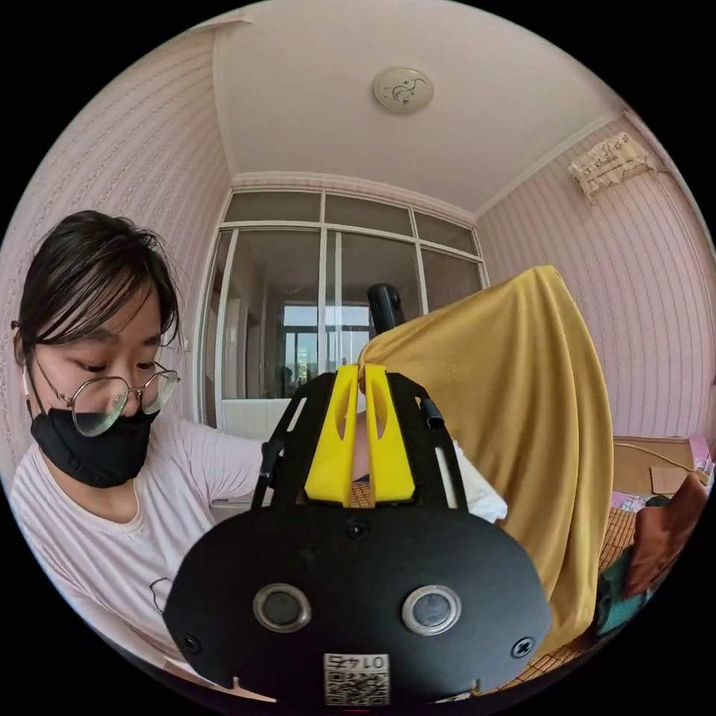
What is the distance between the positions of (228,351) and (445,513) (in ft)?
6.240

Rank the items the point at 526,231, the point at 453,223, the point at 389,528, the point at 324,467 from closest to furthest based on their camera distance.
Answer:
the point at 389,528
the point at 324,467
the point at 526,231
the point at 453,223

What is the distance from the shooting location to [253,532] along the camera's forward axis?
0.040 metres

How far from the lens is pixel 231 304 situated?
5.096 feet

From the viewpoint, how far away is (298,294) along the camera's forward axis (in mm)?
1682

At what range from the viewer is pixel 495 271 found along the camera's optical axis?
1.913m

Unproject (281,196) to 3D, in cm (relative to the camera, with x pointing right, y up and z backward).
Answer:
(-76.6, 164.6, -156.5)

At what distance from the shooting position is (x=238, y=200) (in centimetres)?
146.7

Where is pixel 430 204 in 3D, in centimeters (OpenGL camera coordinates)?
(79.9, 180.9, -187.0)

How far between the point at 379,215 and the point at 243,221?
1.323 meters

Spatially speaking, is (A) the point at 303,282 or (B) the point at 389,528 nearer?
(B) the point at 389,528

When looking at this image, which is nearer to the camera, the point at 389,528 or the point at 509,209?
the point at 389,528

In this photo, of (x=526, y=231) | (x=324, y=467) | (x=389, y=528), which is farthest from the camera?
(x=526, y=231)

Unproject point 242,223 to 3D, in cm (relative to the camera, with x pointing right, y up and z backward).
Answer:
(-107.0, 129.3, -147.2)

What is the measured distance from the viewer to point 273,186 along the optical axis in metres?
1.510

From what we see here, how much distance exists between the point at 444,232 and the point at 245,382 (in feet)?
8.455

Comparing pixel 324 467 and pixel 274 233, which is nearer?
pixel 324 467

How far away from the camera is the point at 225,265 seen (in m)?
1.505

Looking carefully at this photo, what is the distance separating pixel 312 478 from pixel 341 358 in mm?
1682

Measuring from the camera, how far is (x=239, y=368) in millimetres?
1598

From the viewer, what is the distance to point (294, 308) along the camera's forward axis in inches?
66.29

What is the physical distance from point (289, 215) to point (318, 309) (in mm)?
985

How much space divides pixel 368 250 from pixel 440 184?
45.40 inches
